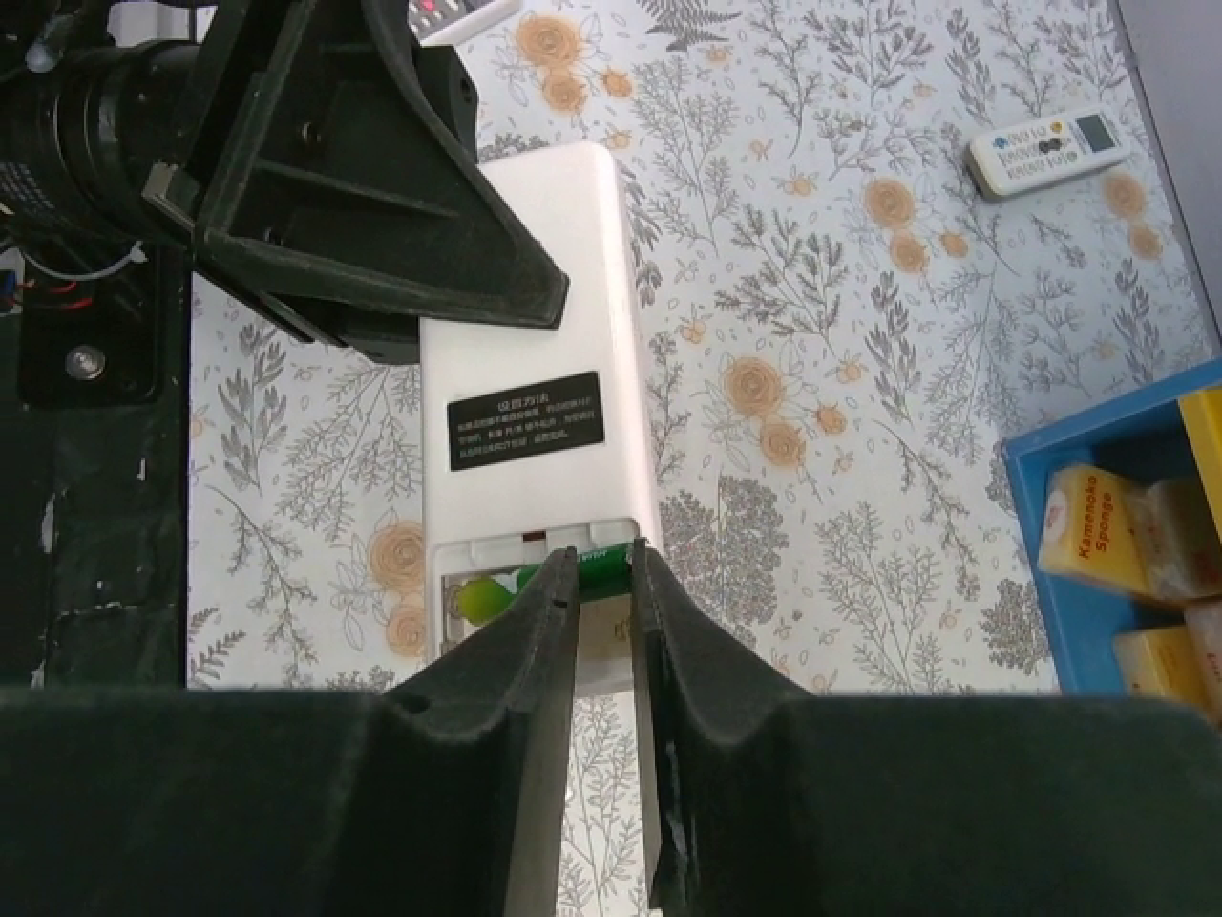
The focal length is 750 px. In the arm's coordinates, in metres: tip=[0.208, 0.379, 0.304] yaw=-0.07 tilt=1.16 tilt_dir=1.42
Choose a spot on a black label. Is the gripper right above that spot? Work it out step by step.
Black label: at (541, 419)
Going straight down, the gripper lands at: (600, 567)
Gap right in the image ≈ -0.012 m
Gap up in the image ≈ 0.033 m
Image right, in the arm's axes = (cos(yaw), sin(yaw)) = (cos(-0.07), sin(-0.07)) = (0.998, -0.070)
Image up, in the arm's axes = (-sin(yaw), cos(yaw)) = (0.070, 0.998)
Move = gap right × image right + gap up × image up = -0.012 × (0.998, -0.070) + 0.033 × (0.070, 0.998) = (-0.010, 0.034) m
Target = tip + move = (0.208, 0.379) + (-0.010, 0.034) = (0.198, 0.413) m
Distance to move = √((-0.010)² + 0.034²) = 0.035 m
Lined up (within 0.02 m)? 0.035 ≥ 0.02, so no
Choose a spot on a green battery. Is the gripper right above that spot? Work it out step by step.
Green battery: at (485, 597)
Going straight down, the gripper lands at: (600, 567)
Gap right in the image ≈ -0.023 m
Gap up in the image ≈ -0.006 m
Image right, in the arm's axes = (cos(yaw), sin(yaw)) = (cos(-0.07), sin(-0.07)) = (0.998, -0.070)
Image up, in the arm's axes = (-sin(yaw), cos(yaw)) = (0.070, 0.998)
Move = gap right × image right + gap up × image up = -0.023 × (0.998, -0.070) + (-0.006) × (0.070, 0.998) = (-0.023, -0.004) m
Target = tip + move = (0.208, 0.379) + (-0.023, -0.004) = (0.185, 0.375) m
Distance to move = √((-0.023)² + (-0.004)²) = 0.023 m
Lined up (within 0.02 m)? 0.023 ≥ 0.02, so no
